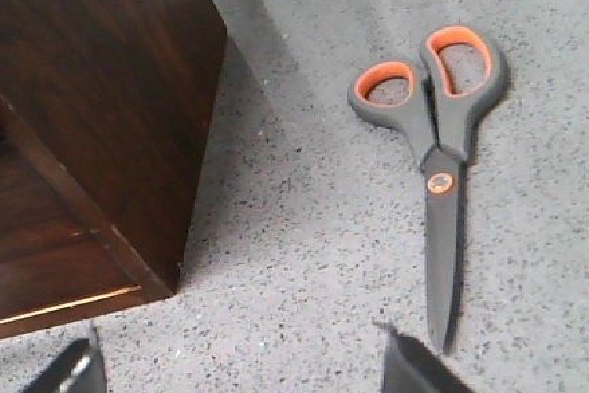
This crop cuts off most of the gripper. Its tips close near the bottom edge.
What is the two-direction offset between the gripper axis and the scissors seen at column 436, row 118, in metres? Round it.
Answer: right: 0.08; up: 0.01
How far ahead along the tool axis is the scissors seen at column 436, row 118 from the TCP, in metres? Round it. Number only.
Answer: 0.17
